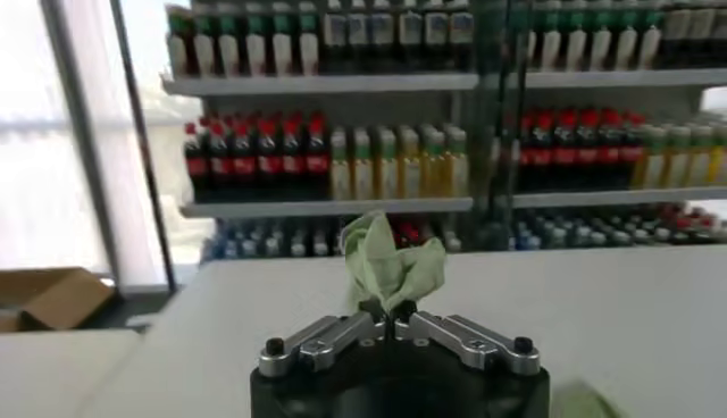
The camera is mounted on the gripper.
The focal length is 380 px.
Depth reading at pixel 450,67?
108.7 cm from the camera.
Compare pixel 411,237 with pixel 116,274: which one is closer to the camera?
Pixel 411,237 is closer.
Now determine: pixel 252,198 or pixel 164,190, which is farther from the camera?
I'd go with pixel 164,190.
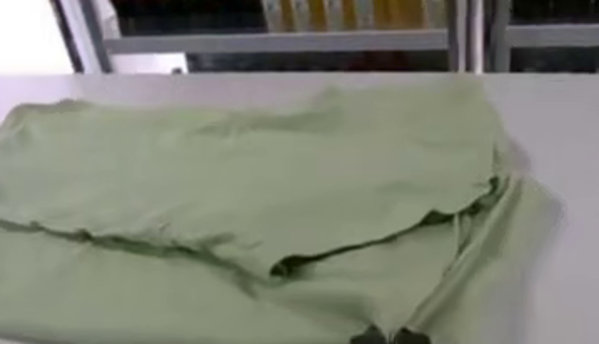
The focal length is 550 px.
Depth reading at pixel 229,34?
132.5 cm from the camera.
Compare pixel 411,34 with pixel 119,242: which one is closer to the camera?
Pixel 119,242 is closer.
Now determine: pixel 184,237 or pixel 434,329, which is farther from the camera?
I'd go with pixel 184,237.
